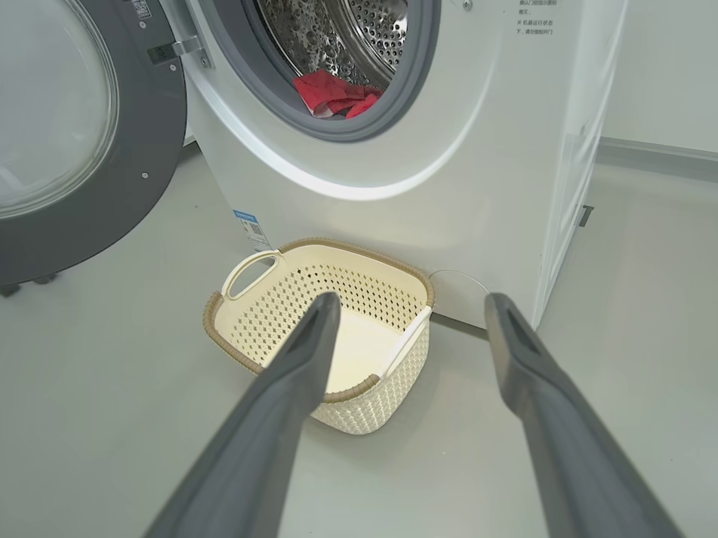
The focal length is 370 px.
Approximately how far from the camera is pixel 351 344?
2.117ft

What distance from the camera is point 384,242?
58.3 cm

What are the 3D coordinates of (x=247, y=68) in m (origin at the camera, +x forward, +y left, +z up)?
(0.547, 0.152, 0.275)

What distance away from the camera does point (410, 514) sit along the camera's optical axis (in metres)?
0.424

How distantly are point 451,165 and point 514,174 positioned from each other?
0.239ft

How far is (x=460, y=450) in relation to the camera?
472 mm

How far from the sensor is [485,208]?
447 millimetres

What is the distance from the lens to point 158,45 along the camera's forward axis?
0.521 metres

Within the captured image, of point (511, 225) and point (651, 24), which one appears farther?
point (651, 24)

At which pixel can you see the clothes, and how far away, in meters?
(331, 91), 0.569 meters

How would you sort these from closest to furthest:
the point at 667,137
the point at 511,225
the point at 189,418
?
the point at 511,225, the point at 189,418, the point at 667,137

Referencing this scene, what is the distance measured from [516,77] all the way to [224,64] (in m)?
0.415

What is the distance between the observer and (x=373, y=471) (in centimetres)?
47.4

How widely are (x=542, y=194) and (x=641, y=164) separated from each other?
2.521ft

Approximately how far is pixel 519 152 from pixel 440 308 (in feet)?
0.984

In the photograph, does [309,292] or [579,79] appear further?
[309,292]

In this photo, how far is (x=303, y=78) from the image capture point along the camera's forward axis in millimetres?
584

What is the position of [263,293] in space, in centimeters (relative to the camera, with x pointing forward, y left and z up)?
(61.9, 15.3, -3.9)
